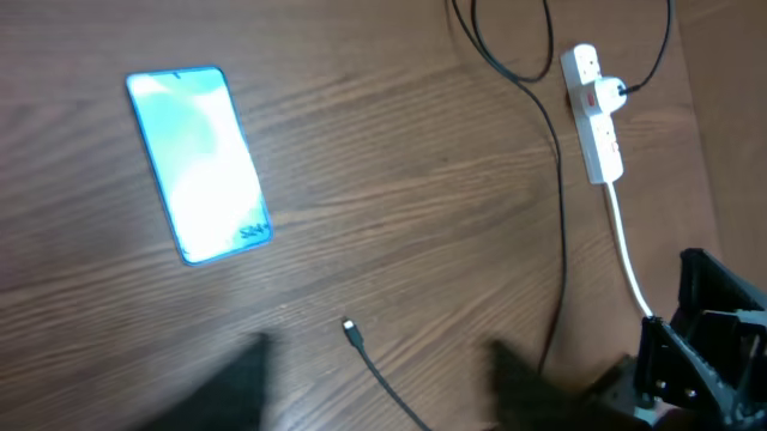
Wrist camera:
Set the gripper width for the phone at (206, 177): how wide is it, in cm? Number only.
7.5

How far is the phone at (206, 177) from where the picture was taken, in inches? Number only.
12.6

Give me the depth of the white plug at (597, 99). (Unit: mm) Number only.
535

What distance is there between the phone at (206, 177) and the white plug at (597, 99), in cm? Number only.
50.7

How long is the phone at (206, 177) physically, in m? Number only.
0.155

